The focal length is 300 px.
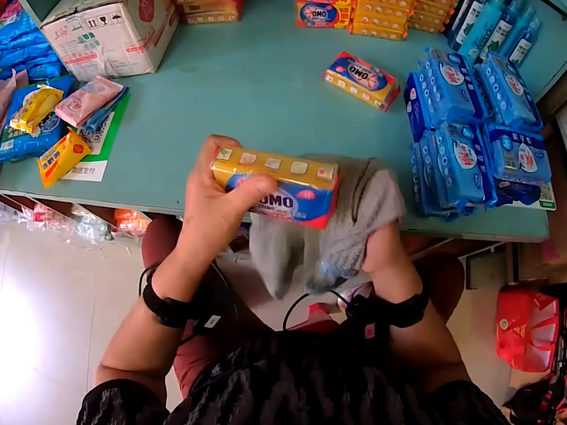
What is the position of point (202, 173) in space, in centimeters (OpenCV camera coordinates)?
(-7.3, -3.5, 26.0)

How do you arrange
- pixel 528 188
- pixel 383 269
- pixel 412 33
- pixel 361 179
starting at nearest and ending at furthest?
pixel 361 179
pixel 383 269
pixel 528 188
pixel 412 33

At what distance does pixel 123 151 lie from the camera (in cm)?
43.6

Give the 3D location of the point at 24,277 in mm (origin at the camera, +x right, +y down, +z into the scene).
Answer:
(-1448, 393, 1181)

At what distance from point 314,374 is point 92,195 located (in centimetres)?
42.3

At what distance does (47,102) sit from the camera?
39.8cm

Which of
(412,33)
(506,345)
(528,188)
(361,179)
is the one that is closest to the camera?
(361,179)

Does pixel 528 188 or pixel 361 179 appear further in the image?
pixel 528 188

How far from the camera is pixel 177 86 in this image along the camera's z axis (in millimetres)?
471

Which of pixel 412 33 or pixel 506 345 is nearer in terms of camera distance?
pixel 412 33

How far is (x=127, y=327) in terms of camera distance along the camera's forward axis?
0.943ft

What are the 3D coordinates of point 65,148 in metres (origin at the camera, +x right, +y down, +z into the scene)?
(-0.367, -0.108, 0.397)

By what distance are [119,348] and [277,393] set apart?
19.0cm

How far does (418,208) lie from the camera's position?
1.312 ft

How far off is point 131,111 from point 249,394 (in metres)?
0.474

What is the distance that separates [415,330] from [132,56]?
0.607 meters

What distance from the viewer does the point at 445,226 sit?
409mm

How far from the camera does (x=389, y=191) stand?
24.3cm

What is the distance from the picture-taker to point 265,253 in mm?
412

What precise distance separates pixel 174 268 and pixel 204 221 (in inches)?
2.50

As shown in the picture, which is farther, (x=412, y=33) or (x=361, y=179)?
(x=412, y=33)

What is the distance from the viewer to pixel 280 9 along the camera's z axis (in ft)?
1.775

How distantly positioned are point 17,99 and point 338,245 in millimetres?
679
